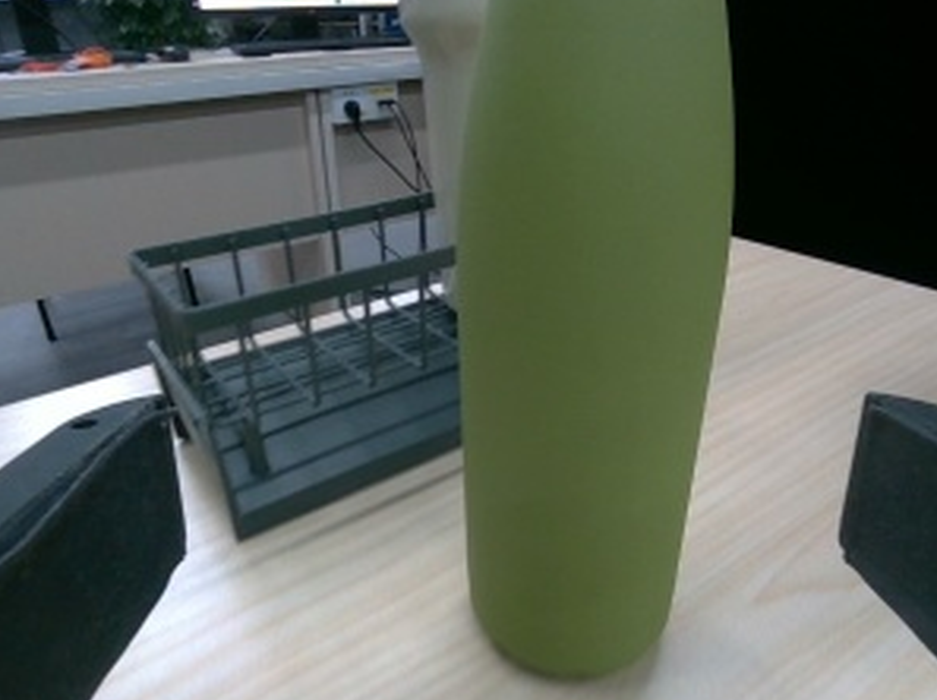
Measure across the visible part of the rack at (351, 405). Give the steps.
True size ≈ 13.7 cm
Opposite edges: (284, 224), (344, 492)
Apparent size = √((344 - 284)² + (492 - 224)²) = 275 px
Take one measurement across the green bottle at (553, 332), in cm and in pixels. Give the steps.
True size ≈ 6.3 cm
Opposite edges: (462, 332), (714, 332)
Apparent size = 714 - 462 = 252 px
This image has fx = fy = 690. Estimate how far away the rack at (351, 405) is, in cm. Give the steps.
Depth = focal length · true size / apparent size = 690 · 13.7 / 275 = 34.4 cm
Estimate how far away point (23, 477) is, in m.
0.068
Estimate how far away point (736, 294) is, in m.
0.508
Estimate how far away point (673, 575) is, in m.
0.217
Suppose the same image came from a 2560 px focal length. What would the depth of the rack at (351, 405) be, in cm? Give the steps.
Depth = focal length · true size / apparent size = 2560 · 13.7 / 275 = 127.5 cm
